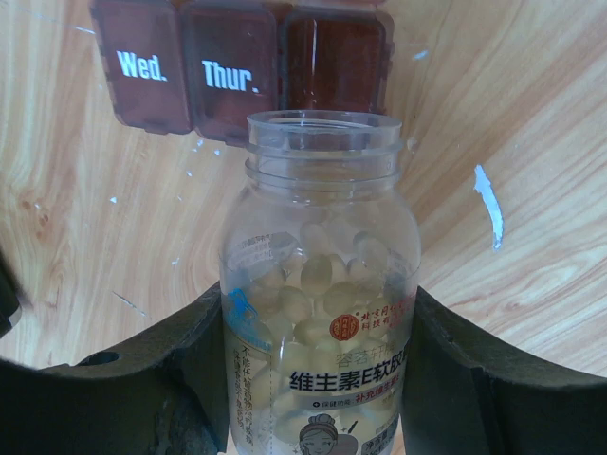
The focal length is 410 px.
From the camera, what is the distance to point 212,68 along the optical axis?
0.117 m

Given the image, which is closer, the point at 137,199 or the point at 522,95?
the point at 522,95

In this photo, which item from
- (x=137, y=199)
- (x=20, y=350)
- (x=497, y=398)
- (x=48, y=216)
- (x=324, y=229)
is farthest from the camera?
(x=20, y=350)

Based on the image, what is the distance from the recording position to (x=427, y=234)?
0.493 ft

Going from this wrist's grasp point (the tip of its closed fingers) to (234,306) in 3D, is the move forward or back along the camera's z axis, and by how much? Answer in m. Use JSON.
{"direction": "back", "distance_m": 0.056}

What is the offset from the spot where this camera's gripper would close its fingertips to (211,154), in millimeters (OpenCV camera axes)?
(-41, -47, 12)

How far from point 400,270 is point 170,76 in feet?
0.289

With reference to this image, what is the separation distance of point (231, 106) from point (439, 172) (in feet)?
0.230

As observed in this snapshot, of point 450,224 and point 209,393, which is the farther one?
point 450,224

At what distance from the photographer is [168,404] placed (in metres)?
0.068

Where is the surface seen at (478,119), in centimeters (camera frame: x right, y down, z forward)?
(5.4, -3.3, 12.3)

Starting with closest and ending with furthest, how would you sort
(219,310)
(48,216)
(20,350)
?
(219,310), (48,216), (20,350)

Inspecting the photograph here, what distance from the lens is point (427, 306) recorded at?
107 millimetres

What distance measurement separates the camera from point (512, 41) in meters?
0.109

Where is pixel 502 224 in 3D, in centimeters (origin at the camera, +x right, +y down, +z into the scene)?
(6.9, -0.1, 13.9)

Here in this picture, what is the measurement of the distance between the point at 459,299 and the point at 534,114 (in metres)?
0.076

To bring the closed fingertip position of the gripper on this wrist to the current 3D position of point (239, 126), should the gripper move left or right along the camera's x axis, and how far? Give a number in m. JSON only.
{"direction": "left", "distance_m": 0.025}

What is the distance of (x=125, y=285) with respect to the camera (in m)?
0.226

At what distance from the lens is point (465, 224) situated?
14.3cm

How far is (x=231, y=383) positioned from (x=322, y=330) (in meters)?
0.039

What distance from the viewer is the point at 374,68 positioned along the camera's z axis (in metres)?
0.104

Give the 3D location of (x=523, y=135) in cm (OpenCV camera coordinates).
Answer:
(6.7, -2.8, 12.1)

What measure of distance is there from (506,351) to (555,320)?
0.092 m

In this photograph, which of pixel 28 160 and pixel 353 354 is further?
pixel 28 160

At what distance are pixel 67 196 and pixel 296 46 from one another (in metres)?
0.149

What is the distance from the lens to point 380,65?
0.340ft

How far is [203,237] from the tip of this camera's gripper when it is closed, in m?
0.065
